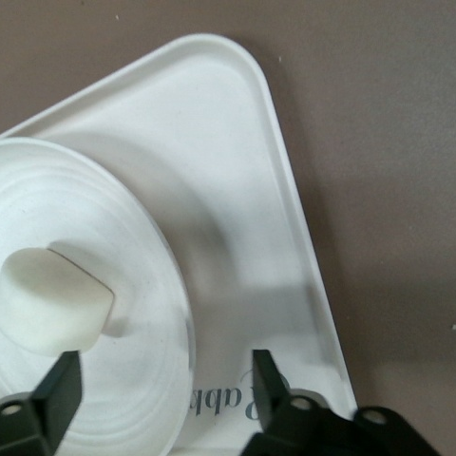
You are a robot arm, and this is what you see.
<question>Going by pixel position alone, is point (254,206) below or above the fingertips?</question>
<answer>above</answer>
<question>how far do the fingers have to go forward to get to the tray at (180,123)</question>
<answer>23 millimetres</answer>
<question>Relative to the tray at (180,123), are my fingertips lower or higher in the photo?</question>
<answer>lower</answer>
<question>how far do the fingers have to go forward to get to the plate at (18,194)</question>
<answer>67 millimetres</answer>
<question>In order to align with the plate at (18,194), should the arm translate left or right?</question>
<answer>left</answer>
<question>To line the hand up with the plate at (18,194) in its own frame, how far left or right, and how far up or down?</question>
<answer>92 millimetres left, 74 millimetres up</answer>
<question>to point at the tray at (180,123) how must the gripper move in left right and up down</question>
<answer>7 millimetres right, 108 millimetres up</answer>
